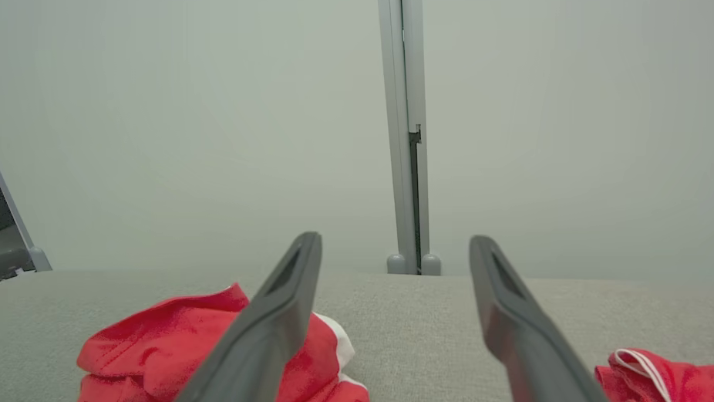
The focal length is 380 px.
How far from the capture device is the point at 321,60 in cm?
66.2

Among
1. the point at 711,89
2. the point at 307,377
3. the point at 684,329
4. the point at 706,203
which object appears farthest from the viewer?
the point at 706,203

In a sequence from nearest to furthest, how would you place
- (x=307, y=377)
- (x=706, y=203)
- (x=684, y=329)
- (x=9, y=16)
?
(x=307, y=377), (x=684, y=329), (x=706, y=203), (x=9, y=16)

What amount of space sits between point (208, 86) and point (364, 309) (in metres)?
0.552

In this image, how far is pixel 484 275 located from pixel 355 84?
24.15 inches

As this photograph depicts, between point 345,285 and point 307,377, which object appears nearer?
point 307,377

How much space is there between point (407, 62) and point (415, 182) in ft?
0.689

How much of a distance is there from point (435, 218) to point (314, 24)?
0.394 metres

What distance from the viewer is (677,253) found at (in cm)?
59.2

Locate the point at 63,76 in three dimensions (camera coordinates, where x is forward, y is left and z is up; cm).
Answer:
(82.5, 59.1, 25.2)

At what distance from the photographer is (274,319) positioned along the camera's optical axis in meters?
0.079

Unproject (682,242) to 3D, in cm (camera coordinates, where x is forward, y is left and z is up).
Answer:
(58.3, -56.8, -7.0)

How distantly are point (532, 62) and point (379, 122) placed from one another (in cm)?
26.4

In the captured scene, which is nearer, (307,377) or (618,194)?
(307,377)

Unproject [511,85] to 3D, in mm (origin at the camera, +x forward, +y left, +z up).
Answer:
(587, -247, 186)

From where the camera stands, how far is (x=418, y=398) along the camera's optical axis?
10.66 inches

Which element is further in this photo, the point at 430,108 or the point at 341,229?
the point at 341,229

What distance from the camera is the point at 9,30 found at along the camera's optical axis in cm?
82.1

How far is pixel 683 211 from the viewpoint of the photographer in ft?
1.858

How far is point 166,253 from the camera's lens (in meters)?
0.928

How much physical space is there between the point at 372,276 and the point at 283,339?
0.404 m

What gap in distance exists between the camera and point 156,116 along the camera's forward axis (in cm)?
79.6

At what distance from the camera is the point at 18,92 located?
87.3cm
